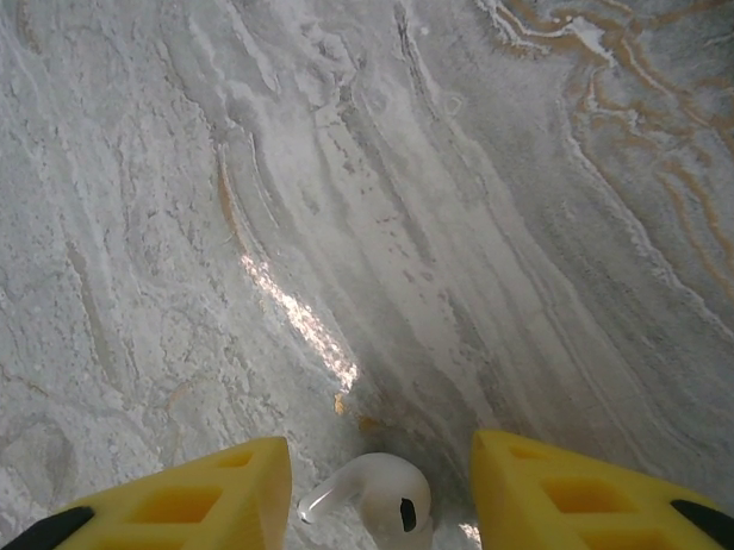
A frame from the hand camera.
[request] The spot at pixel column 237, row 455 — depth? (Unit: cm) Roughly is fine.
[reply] Around 8 cm.
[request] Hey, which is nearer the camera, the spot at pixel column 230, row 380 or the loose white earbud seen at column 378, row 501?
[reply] It looks like the loose white earbud seen at column 378, row 501 is nearer.
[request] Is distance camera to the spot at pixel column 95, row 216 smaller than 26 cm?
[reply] Yes
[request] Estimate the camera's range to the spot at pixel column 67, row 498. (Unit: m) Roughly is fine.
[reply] Close to 0.14 m.
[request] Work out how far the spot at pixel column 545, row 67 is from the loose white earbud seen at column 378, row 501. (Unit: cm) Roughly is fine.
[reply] It comes to 9 cm.
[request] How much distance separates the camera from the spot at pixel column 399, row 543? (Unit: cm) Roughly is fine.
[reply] The spot at pixel column 399, row 543 sits about 9 cm away.
